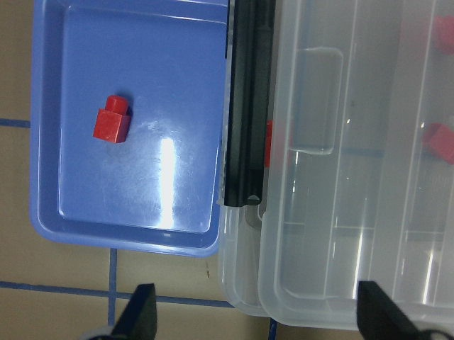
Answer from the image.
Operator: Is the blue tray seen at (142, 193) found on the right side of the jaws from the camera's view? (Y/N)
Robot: N.
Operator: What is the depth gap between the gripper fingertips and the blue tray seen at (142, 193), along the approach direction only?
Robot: ~297 mm.
